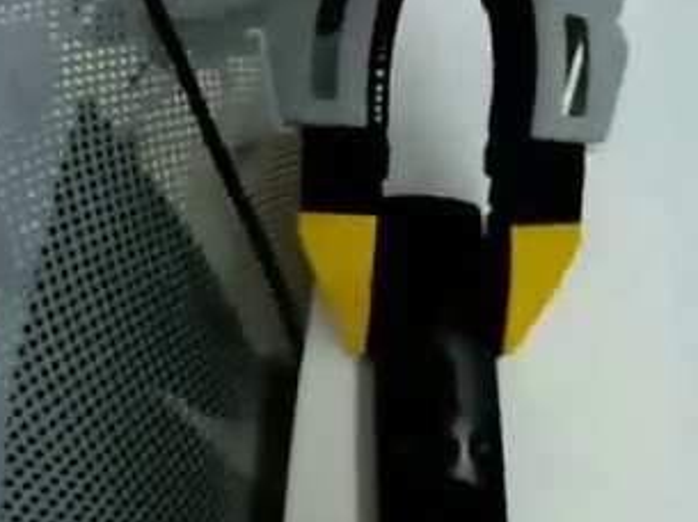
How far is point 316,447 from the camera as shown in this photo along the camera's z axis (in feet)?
0.459

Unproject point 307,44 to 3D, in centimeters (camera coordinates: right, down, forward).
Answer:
(-1.2, -5.1, 10.7)

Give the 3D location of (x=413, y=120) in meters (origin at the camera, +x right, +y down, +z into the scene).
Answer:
(0.025, -0.061, 0.201)

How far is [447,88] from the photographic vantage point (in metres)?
0.210

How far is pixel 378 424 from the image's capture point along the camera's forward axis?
136 millimetres

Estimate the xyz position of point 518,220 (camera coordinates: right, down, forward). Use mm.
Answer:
(44, -11, 123)

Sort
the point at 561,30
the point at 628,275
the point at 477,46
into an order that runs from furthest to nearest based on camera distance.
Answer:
the point at 477,46 > the point at 628,275 > the point at 561,30

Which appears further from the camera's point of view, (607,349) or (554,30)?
(607,349)

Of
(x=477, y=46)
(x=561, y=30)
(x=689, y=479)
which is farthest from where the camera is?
(x=477, y=46)

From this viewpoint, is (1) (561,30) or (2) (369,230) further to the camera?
(2) (369,230)

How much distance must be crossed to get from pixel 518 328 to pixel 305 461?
76 millimetres

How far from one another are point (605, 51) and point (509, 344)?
0.090 meters

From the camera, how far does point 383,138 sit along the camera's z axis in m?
0.122

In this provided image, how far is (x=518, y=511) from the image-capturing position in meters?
0.129

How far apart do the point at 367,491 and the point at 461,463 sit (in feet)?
0.104

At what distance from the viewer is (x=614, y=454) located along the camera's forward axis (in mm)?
134

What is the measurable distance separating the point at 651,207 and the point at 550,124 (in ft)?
0.338

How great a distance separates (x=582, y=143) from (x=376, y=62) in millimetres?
56

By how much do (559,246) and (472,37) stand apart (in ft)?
0.508

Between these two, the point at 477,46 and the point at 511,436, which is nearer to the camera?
the point at 511,436

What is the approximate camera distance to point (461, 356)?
0.450ft

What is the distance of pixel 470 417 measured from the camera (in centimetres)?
12.8

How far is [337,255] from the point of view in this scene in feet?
0.426
